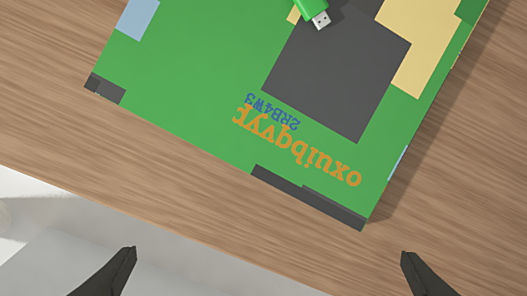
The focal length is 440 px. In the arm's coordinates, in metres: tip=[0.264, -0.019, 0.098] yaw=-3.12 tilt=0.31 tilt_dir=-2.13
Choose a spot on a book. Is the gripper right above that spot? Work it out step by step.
Book: pixel (289, 76)
Where the gripper would land: (230, 181)
Gap right in the image ~ 0.029 m
Gap up in the image ~ 0.057 m
Image right, in the arm's axes = (cos(yaw), sin(yaw)) = (cos(-3.12), sin(-3.12)) = (-1.000, -0.022)
Image up, in the arm's axes = (-sin(yaw), cos(yaw)) = (0.022, -1.000)
Move = gap right * image right + gap up * image up = 0.029 * (-1.000, -0.022) + 0.057 * (0.022, -1.000) = (-0.028, -0.058) m
Target = tip + move = (0.264, -0.019) + (-0.028, -0.058) = (0.236, -0.077) m
Distance to move = sqrt((-0.028)**2 + (-0.058)**2) = 0.064 m
Lined up (within 0.02 m)? 0.064 >= 0.02, so no
